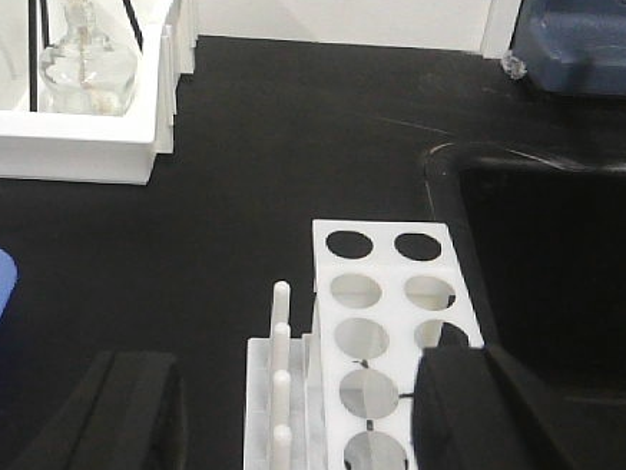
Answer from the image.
Prompt: From where this photo was taken, how far away is point (262, 188)?
Response: 21.0 inches

Prompt: From where this photo was taken, how far away is point (241, 6)?
Response: 28.1 inches

Prompt: From where this photo was taken, how far away is point (268, 35)?
Response: 28.9 inches

Prompt: From where this photo was taken, how far away is point (178, 235)?
Response: 19.2 inches

Prompt: From where this photo was taken, how far away is point (477, 399)?
Response: 3.9 inches

